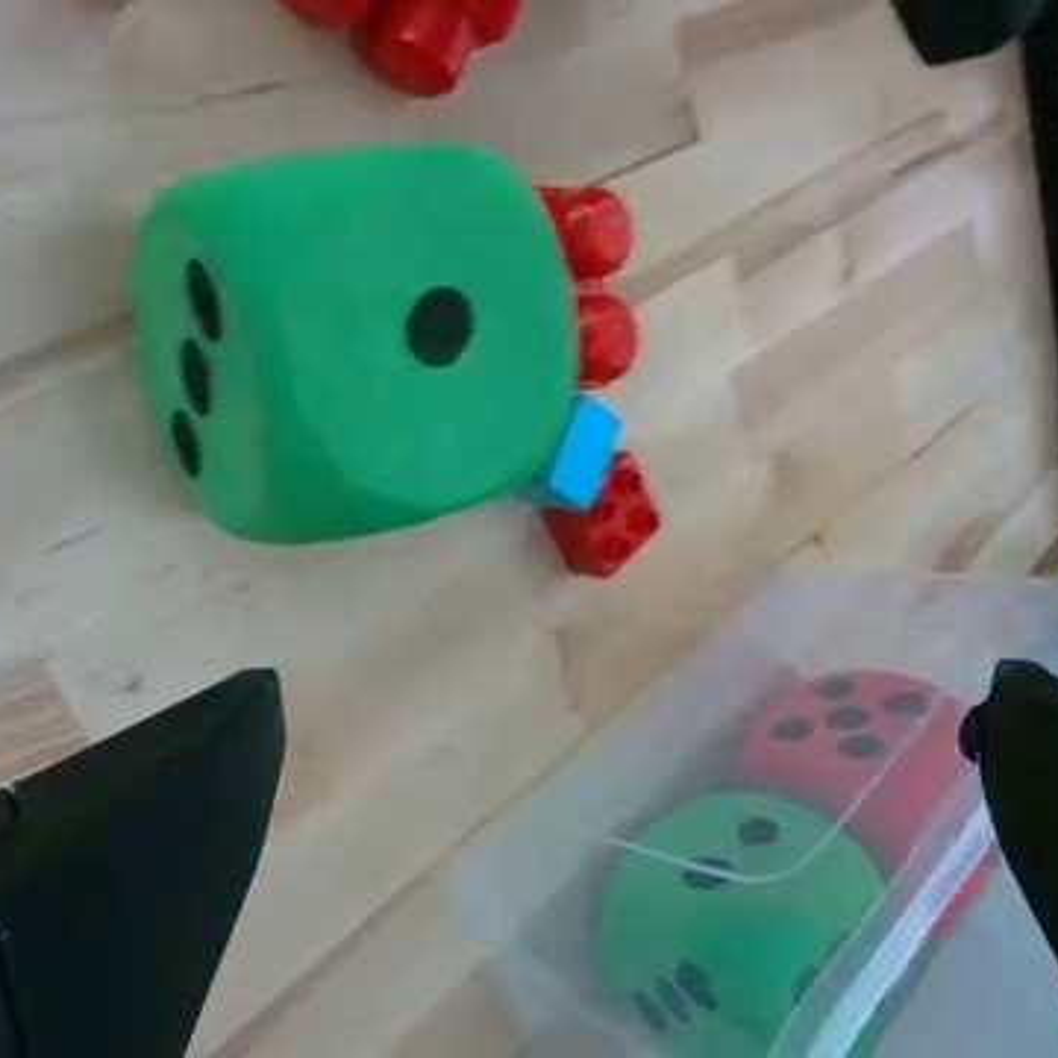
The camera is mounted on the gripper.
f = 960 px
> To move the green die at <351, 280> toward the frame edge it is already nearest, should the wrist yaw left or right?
right
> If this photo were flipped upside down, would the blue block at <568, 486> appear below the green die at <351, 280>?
no
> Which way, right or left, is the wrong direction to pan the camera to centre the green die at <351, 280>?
right
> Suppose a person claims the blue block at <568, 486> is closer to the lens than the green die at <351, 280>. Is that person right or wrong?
wrong
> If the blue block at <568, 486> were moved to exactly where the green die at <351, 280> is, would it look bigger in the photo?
yes
